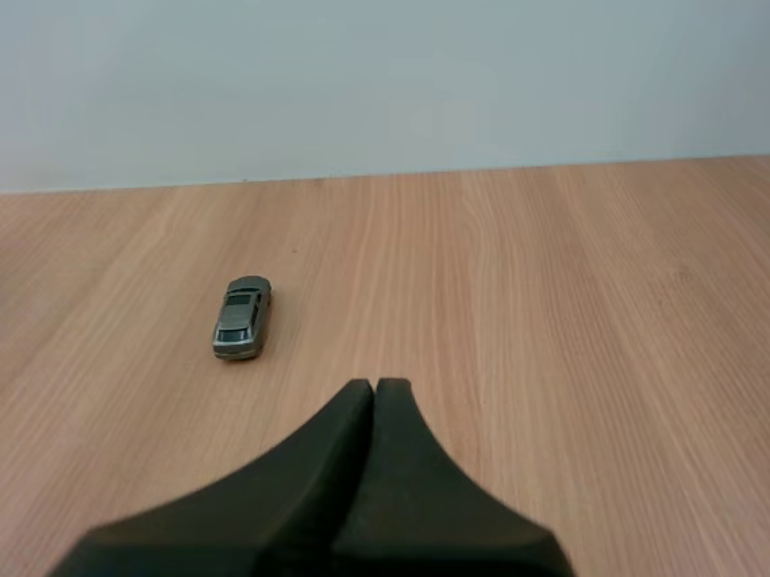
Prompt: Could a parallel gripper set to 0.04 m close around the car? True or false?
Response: True.

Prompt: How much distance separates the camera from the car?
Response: 0.303 m.

